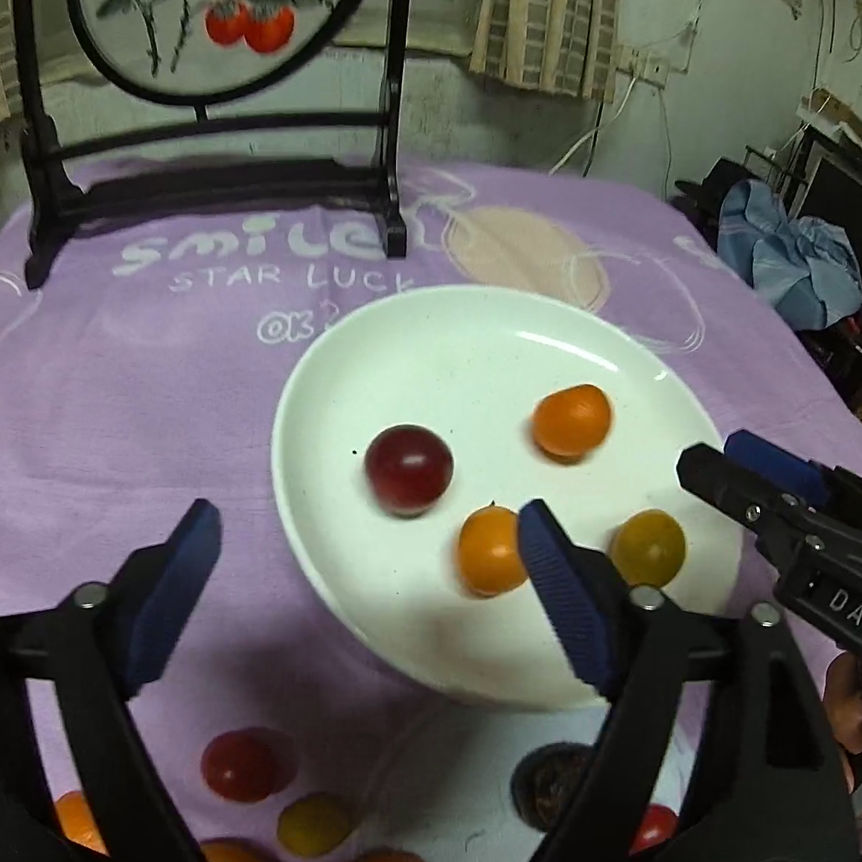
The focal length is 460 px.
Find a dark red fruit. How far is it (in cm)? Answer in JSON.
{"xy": [406, 467], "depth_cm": 18.6}
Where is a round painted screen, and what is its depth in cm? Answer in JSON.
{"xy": [218, 0], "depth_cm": 25.3}
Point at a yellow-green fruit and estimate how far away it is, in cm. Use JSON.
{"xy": [647, 546], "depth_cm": 16.0}
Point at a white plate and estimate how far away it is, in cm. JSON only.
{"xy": [339, 385], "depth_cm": 24.0}
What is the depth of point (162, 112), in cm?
79.9
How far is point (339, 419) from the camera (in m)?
0.23
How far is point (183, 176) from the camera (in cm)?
37.1
